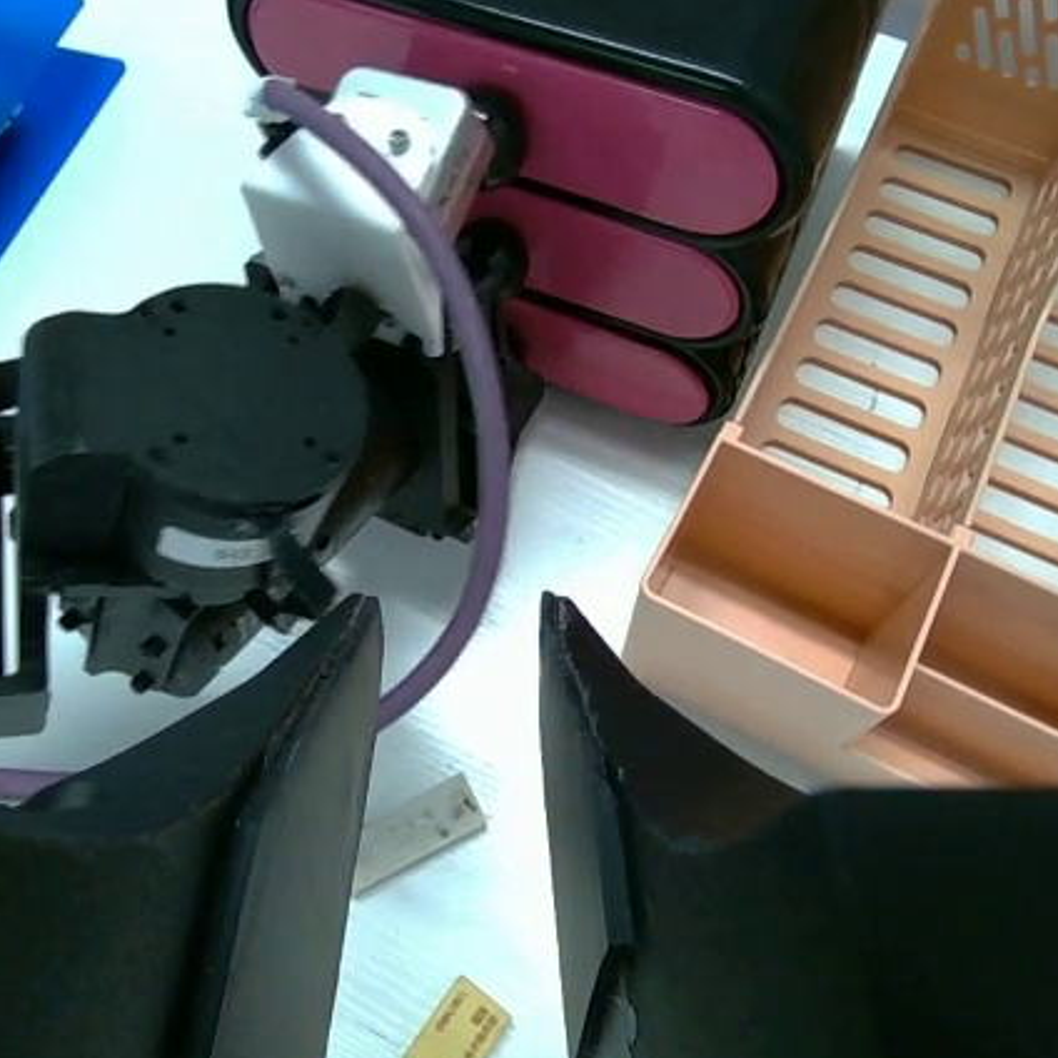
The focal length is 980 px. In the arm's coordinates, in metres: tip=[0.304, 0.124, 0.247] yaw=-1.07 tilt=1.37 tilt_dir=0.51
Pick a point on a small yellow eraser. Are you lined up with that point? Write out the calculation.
Small yellow eraser: at (462, 1031)
Spot straight below the gripper: (503, 849)
Error right in the picture ≈ -0.013 m
Error up in the picture ≈ -0.059 m
Picture right, in the arm's axes = (cos(yaw), sin(yaw)) = (cos(-1.07), sin(-1.07)) = (0.480, -0.877)
Picture up, in the arm's axes = (-sin(yaw), cos(yaw)) = (0.877, 0.480)
Move = error right × picture right + error up × picture up = -0.013 × (0.480, -0.877) + (-0.059) × (0.877, 0.480) = (-0.058, -0.017) m
Target = tip + move = (0.304, 0.124) + (-0.058, -0.017) = (0.246, 0.107) m
Length of the move = √((-0.058)² + (-0.017)²) = 0.060 m
Lined up (within 0.02 m)? 0.060 ≥ 0.02, so no
